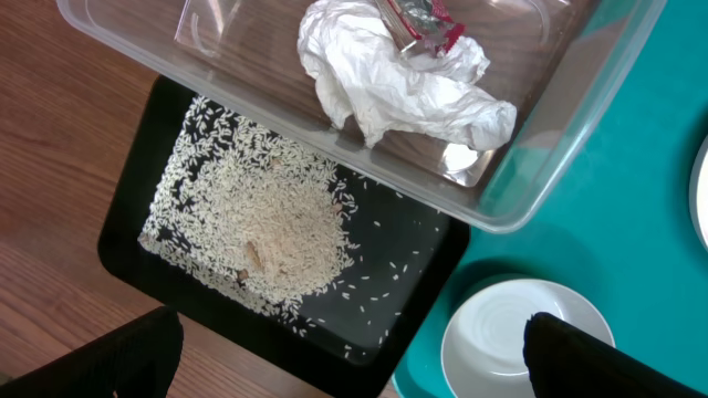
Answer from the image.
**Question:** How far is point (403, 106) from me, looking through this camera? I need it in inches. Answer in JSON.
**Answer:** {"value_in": 9.6}

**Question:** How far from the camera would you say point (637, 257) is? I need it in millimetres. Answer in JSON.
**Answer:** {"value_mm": 284}

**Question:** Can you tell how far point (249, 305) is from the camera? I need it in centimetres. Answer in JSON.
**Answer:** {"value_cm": 33.6}

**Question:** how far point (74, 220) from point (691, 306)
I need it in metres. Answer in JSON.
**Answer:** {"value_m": 0.553}

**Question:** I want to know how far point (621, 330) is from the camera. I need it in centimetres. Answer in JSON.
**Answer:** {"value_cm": 29.4}

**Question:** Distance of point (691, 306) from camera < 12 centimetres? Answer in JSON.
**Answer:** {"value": false}

